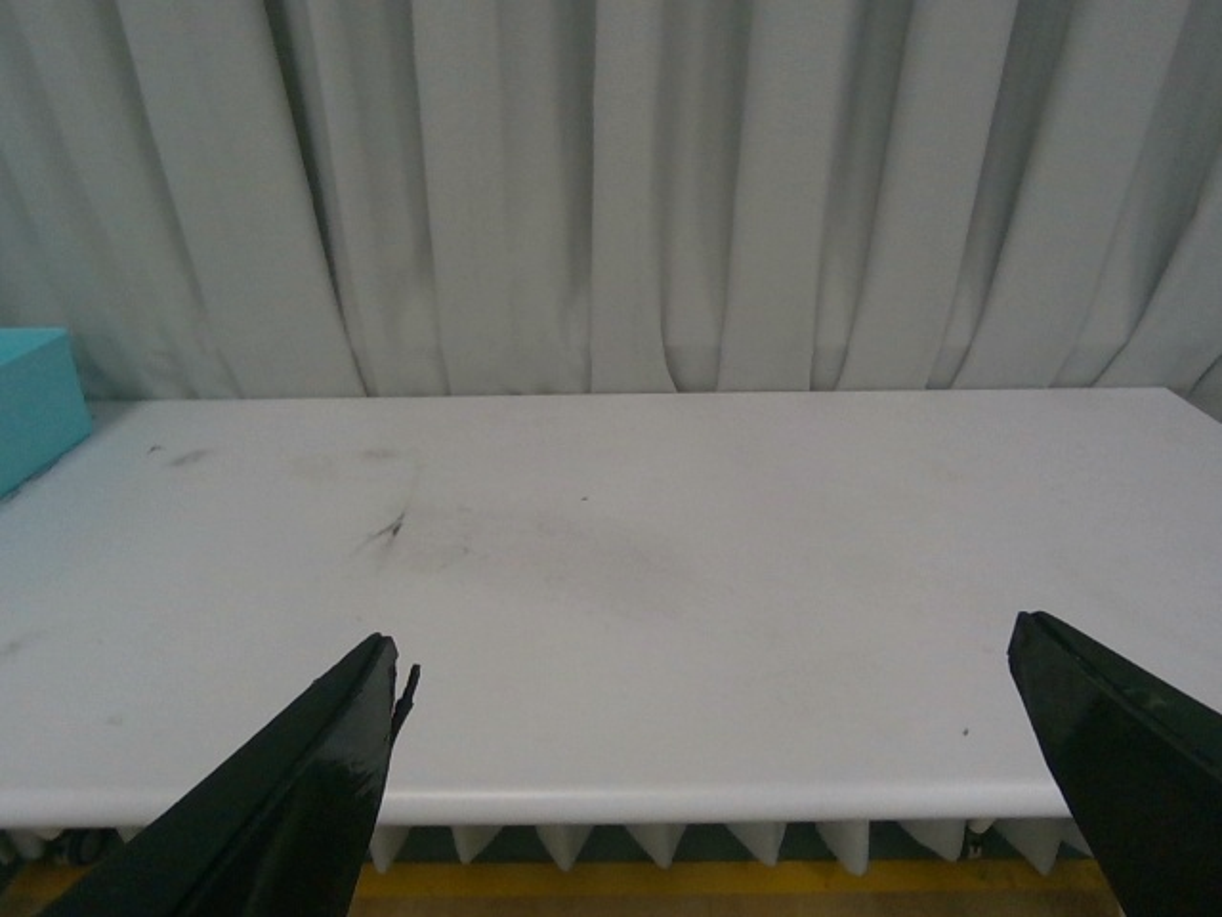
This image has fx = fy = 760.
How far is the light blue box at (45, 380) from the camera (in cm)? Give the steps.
True span ≈ 11.6 cm
Opposite edges: (45, 329), (45, 467)
Apparent span = 467 - 329 = 138 px
Depth = focal length × true span / apparent span = 760 × 11.6 / 138 = 63.9 cm
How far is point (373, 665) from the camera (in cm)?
8.9
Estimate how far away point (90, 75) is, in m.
0.552
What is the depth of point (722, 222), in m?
0.629
